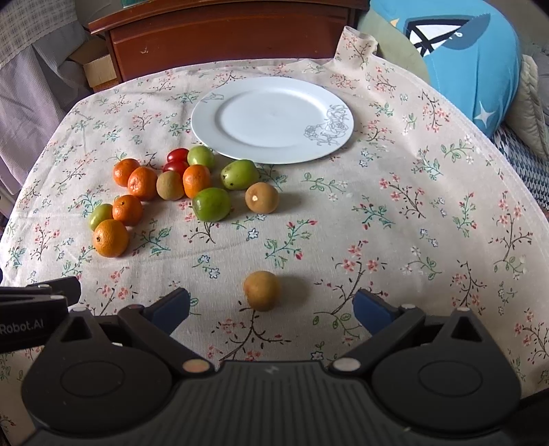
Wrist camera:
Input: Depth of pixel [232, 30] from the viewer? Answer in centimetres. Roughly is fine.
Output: about 34 centimetres
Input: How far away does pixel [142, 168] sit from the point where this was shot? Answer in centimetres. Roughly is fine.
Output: about 22 centimetres
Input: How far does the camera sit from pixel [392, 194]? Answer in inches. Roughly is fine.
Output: about 9 inches
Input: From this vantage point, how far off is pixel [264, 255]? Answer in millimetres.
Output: about 202 millimetres
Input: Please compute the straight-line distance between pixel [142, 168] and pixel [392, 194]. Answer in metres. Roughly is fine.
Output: about 0.25 metres
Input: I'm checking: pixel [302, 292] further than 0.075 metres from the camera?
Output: yes
